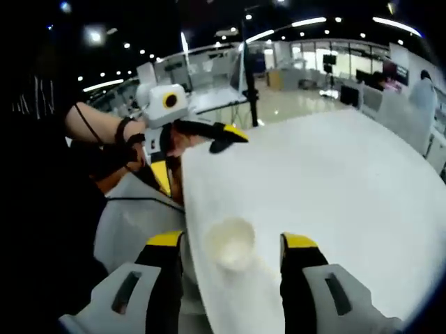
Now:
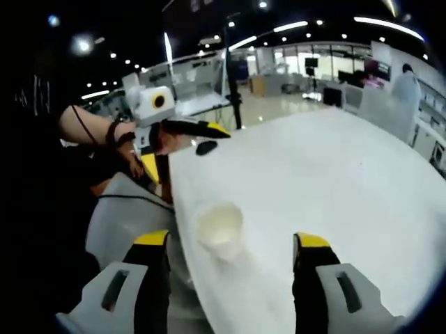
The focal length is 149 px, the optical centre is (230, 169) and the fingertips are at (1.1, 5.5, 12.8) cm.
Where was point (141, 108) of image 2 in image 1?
[151, 107]
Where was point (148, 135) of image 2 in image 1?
[158, 137]
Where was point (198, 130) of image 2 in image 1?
[214, 132]
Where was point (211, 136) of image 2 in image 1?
[226, 138]
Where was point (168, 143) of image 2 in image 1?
[181, 143]
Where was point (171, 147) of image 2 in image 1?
[184, 147]
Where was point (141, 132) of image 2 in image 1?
[151, 134]
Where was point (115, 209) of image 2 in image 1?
[124, 211]
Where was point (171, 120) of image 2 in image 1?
[184, 120]
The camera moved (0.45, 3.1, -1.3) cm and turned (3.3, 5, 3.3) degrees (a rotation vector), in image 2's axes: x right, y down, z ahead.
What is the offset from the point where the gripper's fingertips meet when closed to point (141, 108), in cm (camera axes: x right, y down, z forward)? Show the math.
Match in image 1: (151, 107)
Lens distortion: too large to triangulate
Estimated depth ≈ 20.5 cm
Right of the camera ≈ -15.4 cm
Down from the camera ≈ -10.6 cm
Offset = (right, down, depth) - fingertips = (-15.4, -10.6, 20.5) - (1.1, 5.5, 12.8) = (-16.5, -16.1, 7.7) cm
Between the fingers? no
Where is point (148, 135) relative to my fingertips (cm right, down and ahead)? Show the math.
Match in image 1: (158, 137)
Lens distortion: too large to triangulate
Estimated depth ≈ 21.8 cm
Right of the camera ≈ -14.0 cm
Down from the camera ≈ -5.8 cm
Offset = (right, down, depth) - fingertips = (-14.0, -5.8, 21.8) - (1.1, 5.5, 12.8) = (-15.1, -11.3, 9.0) cm
Between the fingers? no
